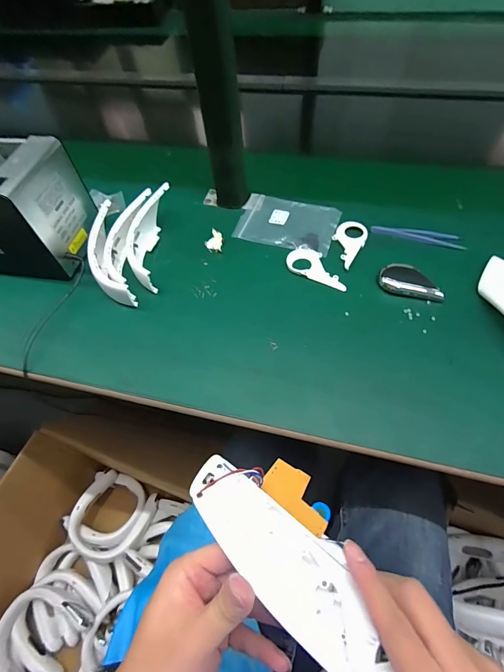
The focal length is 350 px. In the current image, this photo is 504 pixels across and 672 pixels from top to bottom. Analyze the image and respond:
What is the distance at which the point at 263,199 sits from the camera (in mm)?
582

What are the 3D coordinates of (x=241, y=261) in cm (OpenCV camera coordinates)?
(-1.5, -10.9, 51.2)

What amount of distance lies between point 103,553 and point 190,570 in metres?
0.85

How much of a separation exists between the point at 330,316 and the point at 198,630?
0.34m

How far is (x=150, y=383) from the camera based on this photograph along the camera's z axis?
0.45 metres

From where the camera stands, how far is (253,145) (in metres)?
1.40

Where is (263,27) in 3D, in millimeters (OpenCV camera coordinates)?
(38, -989, 1117)

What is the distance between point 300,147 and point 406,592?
4.832ft

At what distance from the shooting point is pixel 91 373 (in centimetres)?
45.1

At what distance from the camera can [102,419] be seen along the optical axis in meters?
0.70

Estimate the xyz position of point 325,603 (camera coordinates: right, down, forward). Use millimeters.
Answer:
(49, 180, 234)

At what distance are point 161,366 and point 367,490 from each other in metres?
0.35

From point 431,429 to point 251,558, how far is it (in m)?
0.25

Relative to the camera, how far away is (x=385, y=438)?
377mm

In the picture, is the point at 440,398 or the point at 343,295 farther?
the point at 343,295

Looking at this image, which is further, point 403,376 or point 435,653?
point 403,376

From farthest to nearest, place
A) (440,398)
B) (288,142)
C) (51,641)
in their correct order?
(288,142)
(51,641)
(440,398)

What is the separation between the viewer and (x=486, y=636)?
0.69 m

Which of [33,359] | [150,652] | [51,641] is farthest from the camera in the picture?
[51,641]

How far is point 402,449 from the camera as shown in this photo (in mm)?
369

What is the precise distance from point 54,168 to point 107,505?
97.0 cm

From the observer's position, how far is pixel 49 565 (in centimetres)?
94.9
